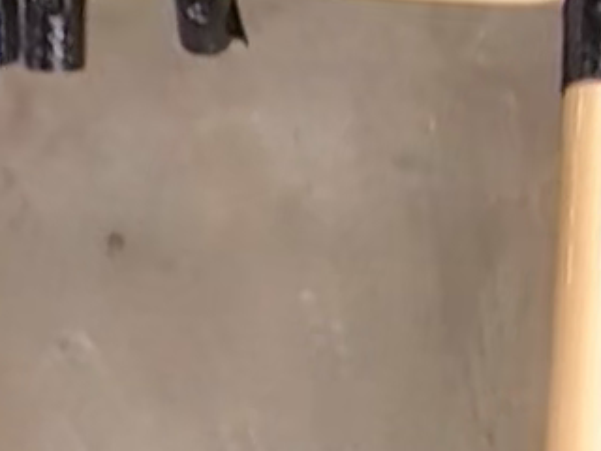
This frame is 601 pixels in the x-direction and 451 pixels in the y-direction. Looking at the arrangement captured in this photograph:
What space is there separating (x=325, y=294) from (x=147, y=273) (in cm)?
10.2

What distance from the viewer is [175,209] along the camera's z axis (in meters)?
0.687

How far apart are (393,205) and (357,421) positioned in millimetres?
129

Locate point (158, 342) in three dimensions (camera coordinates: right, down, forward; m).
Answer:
(-0.077, 0.064, 0.653)

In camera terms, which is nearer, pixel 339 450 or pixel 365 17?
pixel 339 450

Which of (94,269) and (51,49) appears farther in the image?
(94,269)

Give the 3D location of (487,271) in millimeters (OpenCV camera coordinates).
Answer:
(106, 26, 663)

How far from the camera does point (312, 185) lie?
0.691 metres

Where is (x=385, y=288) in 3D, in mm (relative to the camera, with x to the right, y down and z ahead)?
(48, 36, 665)

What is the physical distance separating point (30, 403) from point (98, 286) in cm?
7.3

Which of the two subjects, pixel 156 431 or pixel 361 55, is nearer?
pixel 156 431

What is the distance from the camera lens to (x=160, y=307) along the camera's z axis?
663mm

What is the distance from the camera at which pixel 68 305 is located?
66.2 centimetres

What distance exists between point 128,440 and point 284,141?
19.4 cm

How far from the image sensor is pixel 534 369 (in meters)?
0.639

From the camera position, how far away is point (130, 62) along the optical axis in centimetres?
71.2

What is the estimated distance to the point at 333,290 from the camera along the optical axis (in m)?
0.667

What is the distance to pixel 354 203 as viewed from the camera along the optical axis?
0.686 metres

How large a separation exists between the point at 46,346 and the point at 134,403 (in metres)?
0.059

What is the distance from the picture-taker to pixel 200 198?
0.691 metres

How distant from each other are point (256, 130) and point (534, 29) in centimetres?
18.3
